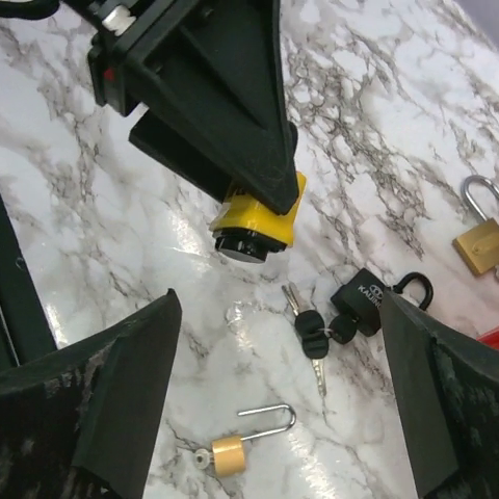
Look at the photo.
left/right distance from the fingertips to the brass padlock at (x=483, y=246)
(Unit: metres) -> 0.227m to the right
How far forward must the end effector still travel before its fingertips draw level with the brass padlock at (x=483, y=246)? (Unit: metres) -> 0.228m
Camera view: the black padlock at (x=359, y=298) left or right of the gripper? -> Right
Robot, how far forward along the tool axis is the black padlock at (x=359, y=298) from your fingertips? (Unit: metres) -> 0.146m
